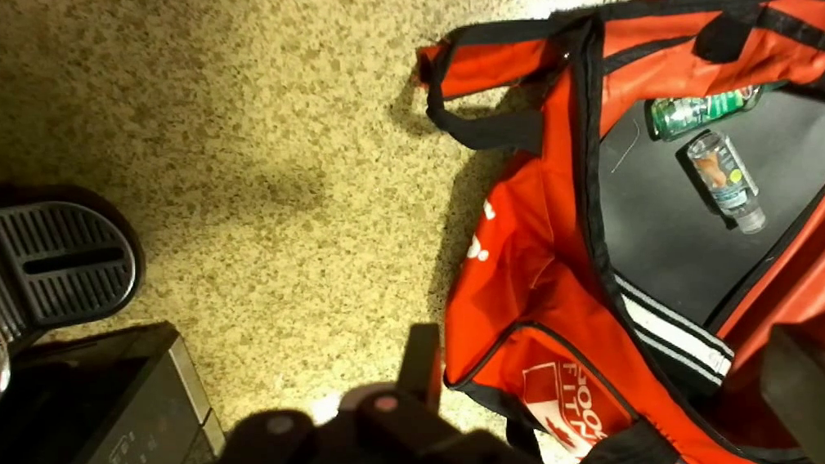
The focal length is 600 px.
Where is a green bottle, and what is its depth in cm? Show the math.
Position in the image: (676, 116)
Edges: (647, 121), (752, 107)
Span in the image = sqrt((752 - 647)**2 + (121 - 107)**2) = 106 px
Real span ~ 8.8 cm
Depth = focal length * real span / span in the image = 600 * 8.8 / 106 = 49.8 cm
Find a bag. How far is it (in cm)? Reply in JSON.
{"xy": [585, 354], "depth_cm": 40.7}
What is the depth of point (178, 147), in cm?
46.3
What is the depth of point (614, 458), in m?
0.428
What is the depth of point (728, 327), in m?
0.604
